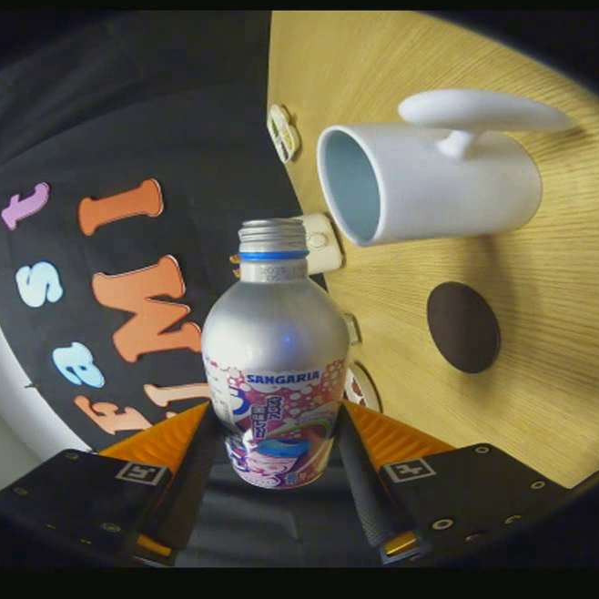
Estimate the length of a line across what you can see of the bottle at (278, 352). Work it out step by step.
Real size ≈ 5.5 cm
Edges: (201, 345), (346, 360)
Size in pixels = √((346 − 201)² + (360 − 345)²) = 146 px
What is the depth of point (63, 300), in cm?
83.5
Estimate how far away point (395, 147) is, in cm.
8.6
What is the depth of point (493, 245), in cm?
13.4
